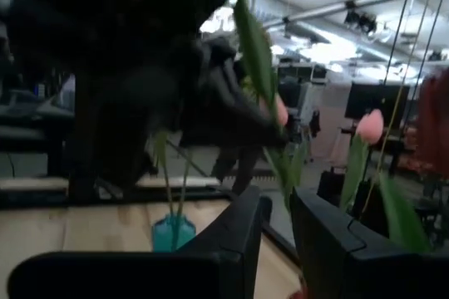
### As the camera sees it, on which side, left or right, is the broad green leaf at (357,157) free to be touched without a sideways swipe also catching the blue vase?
Right.

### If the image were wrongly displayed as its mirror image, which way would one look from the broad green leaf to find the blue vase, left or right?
Right.

